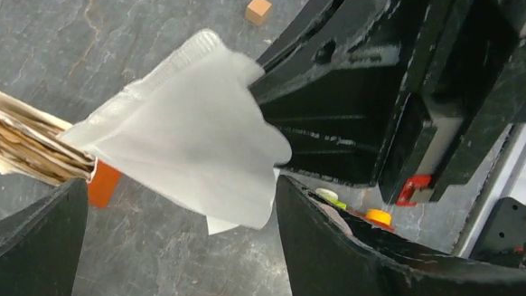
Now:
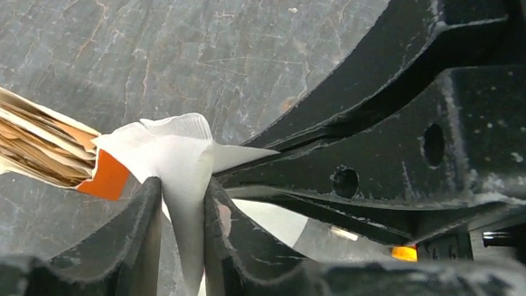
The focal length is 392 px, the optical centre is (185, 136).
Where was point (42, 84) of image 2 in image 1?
[34, 98]
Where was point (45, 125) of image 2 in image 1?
[46, 131]
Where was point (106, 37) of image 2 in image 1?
[97, 57]
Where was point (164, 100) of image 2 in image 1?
hidden
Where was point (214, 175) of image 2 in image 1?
moved
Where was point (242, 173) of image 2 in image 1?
moved
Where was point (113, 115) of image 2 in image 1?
hidden
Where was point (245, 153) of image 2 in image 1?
moved
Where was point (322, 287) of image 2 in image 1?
on the gripper
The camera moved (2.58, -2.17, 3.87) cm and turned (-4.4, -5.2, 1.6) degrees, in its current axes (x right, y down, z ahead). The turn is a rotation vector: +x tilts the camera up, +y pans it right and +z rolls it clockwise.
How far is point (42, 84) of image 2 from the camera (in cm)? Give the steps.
Same point in image 1: (34, 98)
Lens distortion: small
Corrected for the turn = (34, 98) rotated by (4.4, 5.2, -1.6) degrees = (71, 73)
Disparity in x = 71 - 42 = 29 px
Pixels from centre = 71 - 185 = -114 px
Depth = (focal length · move right - pixels from centre · move ahead) / disparity = (392 · 2.58 - (-114) · 3.87) / 29 = (1011.36 - (-441.18)) / 29 = 1452.54 / 29 = 50.1 cm
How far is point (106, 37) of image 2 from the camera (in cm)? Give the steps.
Same point in image 1: (97, 57)
Lens distortion: small
Corrected for the turn = (97, 57) rotated by (4.4, 5.2, -1.6) degrees = (130, 29)
Disparity in x = 130 - 106 = 24 px
Pixels from centre = 130 - 185 = -55 px
Depth = (focal length · move right - pixels from centre · move ahead) / disparity = (392 · 2.58 - (-55) · 3.87) / 24 = (1011.36 - (-212.85)) / 24 = 1224.21 / 24 = 51.0 cm
